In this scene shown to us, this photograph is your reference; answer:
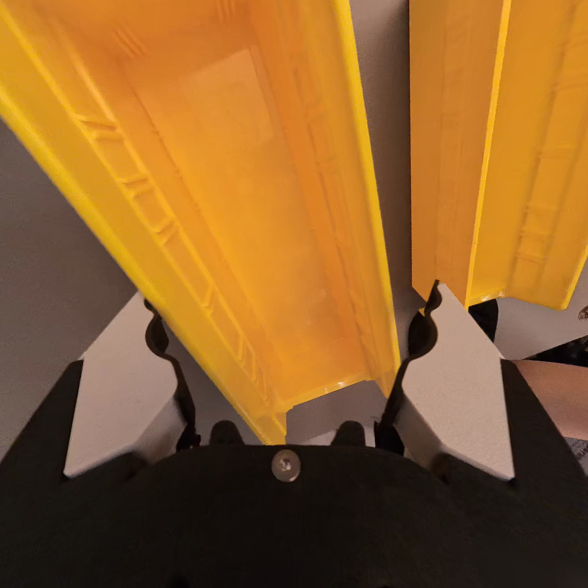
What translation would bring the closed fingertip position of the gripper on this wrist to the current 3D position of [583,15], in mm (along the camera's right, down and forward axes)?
(187, -165, 6)

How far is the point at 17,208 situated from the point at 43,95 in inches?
7.76

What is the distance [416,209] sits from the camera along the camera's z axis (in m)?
0.252

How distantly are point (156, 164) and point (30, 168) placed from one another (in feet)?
0.474

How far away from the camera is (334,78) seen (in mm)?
96

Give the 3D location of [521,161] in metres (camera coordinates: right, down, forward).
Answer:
(0.203, -0.118, 0.221)

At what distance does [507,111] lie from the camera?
0.216 metres

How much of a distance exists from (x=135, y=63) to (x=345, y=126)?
140 millimetres

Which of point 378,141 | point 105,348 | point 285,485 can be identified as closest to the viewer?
point 285,485

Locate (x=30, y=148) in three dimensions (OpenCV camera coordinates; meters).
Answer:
(-0.082, -0.046, 0.077)

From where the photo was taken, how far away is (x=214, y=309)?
0.154 m

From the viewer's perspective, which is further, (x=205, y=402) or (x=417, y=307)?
(x=205, y=402)

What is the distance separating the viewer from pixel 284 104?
0.507ft

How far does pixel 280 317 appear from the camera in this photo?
9.82 inches

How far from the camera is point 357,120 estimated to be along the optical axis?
96mm

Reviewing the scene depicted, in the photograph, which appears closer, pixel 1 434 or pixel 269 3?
pixel 269 3

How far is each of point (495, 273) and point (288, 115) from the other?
0.278 meters

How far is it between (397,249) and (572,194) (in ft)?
0.457

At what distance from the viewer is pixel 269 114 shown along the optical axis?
170 millimetres

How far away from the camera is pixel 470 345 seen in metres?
0.083

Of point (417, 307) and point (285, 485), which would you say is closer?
point (285, 485)

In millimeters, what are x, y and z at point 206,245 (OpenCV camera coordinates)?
(-63, -35, 179)

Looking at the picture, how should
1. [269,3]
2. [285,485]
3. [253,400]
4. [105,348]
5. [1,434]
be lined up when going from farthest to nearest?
[1,434] > [253,400] > [269,3] > [105,348] > [285,485]

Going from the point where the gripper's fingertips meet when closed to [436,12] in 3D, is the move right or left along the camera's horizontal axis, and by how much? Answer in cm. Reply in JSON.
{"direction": "right", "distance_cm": 9.4}

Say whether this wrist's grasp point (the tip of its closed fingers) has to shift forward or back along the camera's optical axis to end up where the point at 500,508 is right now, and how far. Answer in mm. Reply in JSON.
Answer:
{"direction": "back", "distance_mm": 105}

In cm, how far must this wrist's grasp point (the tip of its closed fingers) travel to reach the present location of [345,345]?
13.2

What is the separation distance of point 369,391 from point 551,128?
37.4 centimetres
